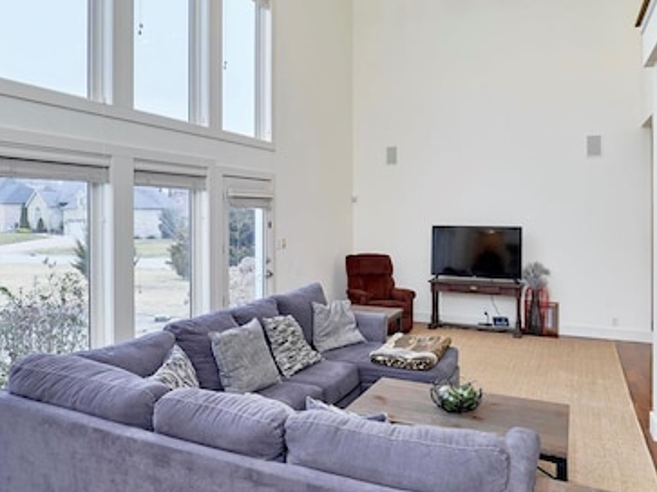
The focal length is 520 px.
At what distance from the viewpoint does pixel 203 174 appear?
492 cm

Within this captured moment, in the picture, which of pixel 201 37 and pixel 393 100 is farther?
pixel 393 100

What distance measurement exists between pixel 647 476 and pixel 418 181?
16.5ft

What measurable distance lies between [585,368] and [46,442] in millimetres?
4948

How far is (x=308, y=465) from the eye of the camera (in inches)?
68.4

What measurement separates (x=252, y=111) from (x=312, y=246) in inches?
78.0

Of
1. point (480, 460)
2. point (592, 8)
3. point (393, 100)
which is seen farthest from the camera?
point (393, 100)

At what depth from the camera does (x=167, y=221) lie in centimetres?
470

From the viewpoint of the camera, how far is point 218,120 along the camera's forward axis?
509cm

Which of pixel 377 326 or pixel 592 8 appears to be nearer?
pixel 377 326

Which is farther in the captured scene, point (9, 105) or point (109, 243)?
point (109, 243)

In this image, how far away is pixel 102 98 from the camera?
156 inches

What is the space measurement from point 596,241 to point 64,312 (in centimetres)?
604

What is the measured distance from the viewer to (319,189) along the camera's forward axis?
7.06 m

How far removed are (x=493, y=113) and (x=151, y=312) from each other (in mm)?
5147

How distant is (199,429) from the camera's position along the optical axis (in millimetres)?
1927

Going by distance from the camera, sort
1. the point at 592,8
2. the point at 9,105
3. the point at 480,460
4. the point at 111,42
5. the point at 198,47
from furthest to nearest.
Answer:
1. the point at 592,8
2. the point at 198,47
3. the point at 111,42
4. the point at 9,105
5. the point at 480,460

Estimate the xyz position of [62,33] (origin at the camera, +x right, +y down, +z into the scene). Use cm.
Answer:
(-188, -152, 367)

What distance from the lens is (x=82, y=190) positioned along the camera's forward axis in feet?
12.9

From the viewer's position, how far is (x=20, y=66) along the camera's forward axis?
3380 mm

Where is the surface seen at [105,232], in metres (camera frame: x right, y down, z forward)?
(-1.69, -0.12, 4.03)

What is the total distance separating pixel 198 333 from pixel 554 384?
3371mm

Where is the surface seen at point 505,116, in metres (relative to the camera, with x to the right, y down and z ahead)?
(2.44, -1.79, 7.00)
